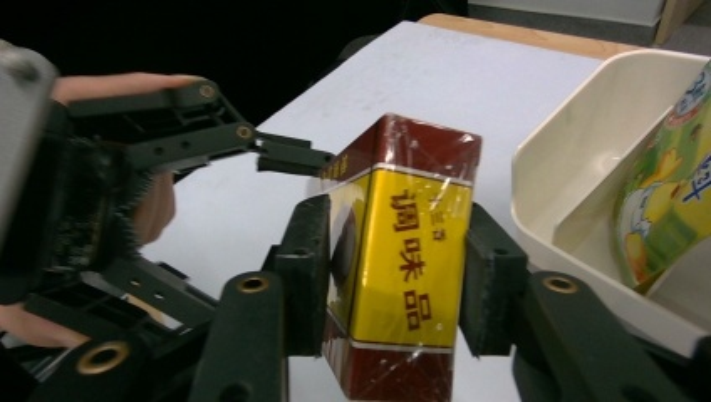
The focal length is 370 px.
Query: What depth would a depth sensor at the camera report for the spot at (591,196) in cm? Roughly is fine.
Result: 22 cm
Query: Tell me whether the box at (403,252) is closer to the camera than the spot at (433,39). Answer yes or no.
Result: yes
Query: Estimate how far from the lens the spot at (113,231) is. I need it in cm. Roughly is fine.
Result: 14 cm
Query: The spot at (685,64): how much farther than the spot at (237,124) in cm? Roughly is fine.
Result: 7 cm
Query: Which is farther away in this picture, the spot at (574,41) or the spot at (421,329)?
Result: the spot at (574,41)
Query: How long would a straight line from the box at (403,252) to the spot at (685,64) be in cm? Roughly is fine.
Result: 26 cm
